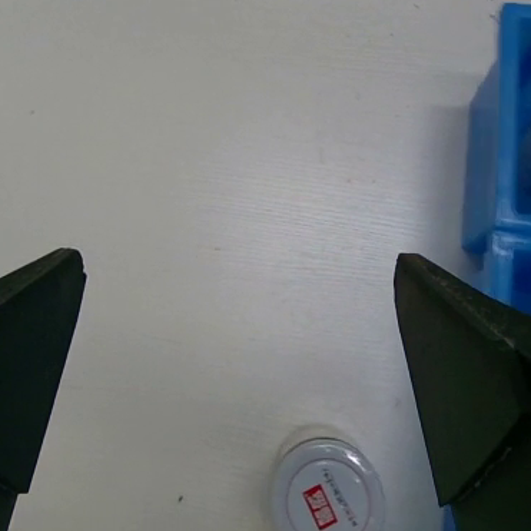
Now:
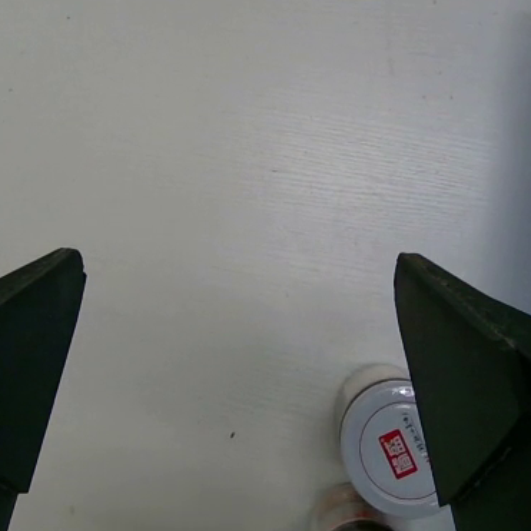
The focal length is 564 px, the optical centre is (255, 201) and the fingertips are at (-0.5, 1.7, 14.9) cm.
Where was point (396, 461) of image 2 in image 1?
[319, 514]
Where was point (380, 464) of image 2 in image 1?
[304, 517]
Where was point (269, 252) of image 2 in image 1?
[213, 324]
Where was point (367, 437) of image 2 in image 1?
[292, 492]
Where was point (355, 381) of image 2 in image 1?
[288, 442]
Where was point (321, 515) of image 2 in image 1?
out of view
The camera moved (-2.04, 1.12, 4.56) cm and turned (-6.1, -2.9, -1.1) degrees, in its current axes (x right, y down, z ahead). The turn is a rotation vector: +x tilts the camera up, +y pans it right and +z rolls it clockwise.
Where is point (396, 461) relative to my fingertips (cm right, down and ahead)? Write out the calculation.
Same point in image 1: (319, 514)
Lens distortion: small
With the camera's turn undone = (319, 514) rotated by (6.1, 2.9, 1.1) degrees = (339, 443)
Disparity in x = 339 - 396 = -57 px
Pixels from centre = 339 - 255 = 84 px
Depth = (focal length * move right - pixels from centre * move ahead) / disparity = (564 * (-2.04) - 84 * 4.56) / (-57) = (-1150.56 - 383.04) / (-57) = -1533.6 / (-57) = 26.9 cm
Right of the camera ≈ 6.8 cm
Down from the camera ≈ 12.5 cm
Offset = (right, down, depth) - fingertips = (6.8, 12.5, 26.9) - (-0.5, 1.7, 14.9) = (7.3, 10.8, 12.0) cm
Would the fingertips close on that exact spot? no
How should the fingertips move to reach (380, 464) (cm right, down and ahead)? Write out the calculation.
Same point in image 1: (304, 517)
Lens distortion: small
With the camera's turn undone = (304, 517) rotated by (6.1, 2.9, 1.1) degrees = (324, 445)
Disparity in x = 324 - 380 = -56 px
Pixels from centre = 324 - 255 = 69 px
Depth = (focal length * move right - pixels from centre * move ahead) / disparity = (564 * (-2.04) - 69 * 4.56) / (-56) = (-1150.56 - 314.64) / (-56) = -1465.2 / (-56) = 26.2 cm
Right of the camera = (x - centre x) * depth / focal length = (380 - 255) * 26.2 / 564 = 5.8 cm
Down from the camera = (y - centre y) * depth / focal length = (464 - 201) * 26.2 / 564 = 12.2 cm
Offset = (right, down, depth) - fingertips = (5.8, 12.2, 26.2) - (-0.5, 1.7, 14.9) = (6.3, 10.5, 11.3) cm
Would the fingertips close on that exact spot? no
